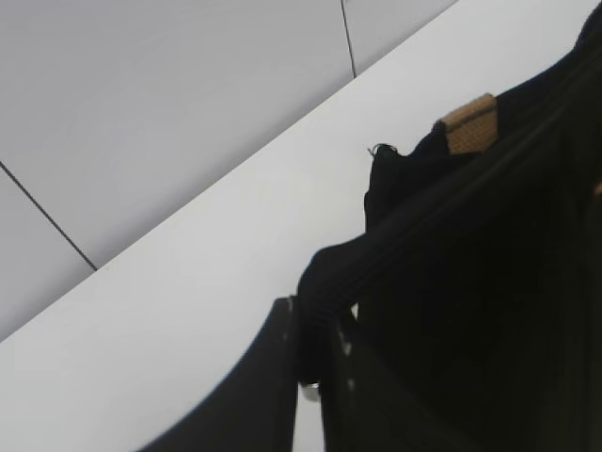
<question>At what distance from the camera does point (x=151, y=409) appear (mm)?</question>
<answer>349 mm</answer>
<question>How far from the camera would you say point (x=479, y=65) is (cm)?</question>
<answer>56.2 cm</answer>
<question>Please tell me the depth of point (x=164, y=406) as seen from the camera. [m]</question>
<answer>0.348 m</answer>
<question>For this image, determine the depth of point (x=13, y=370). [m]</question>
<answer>0.406 m</answer>
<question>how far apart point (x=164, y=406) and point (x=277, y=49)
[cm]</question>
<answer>38.0 cm</answer>
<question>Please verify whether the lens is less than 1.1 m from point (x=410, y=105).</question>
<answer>yes</answer>
